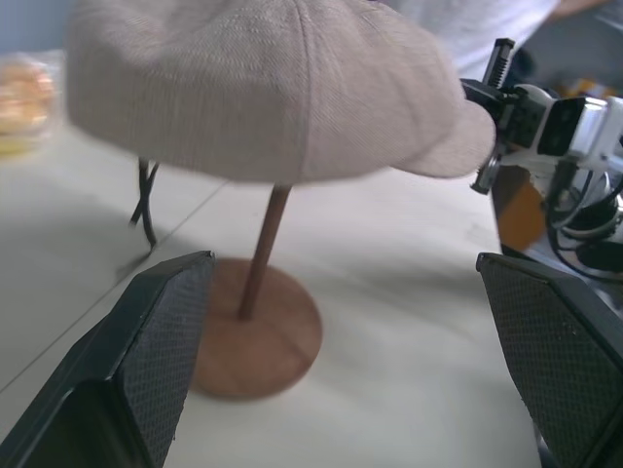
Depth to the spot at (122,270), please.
Around 33.7 centimeters
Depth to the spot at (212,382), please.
Around 28.0 centimeters
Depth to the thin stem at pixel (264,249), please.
Around 27.2 centimeters
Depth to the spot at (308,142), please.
Around 14.4 centimeters
